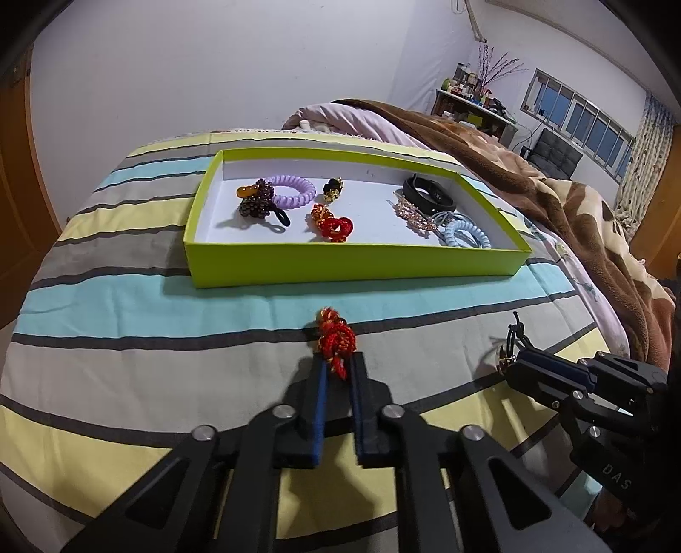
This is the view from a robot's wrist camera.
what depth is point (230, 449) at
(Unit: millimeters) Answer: 63 mm.
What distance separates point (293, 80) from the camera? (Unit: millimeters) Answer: 1008 mm.
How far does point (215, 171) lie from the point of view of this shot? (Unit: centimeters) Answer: 19.4 cm.
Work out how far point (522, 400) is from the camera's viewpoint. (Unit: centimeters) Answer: 13.0 cm.
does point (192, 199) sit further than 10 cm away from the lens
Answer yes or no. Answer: Yes.
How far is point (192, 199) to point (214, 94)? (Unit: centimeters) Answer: 109.2 cm.
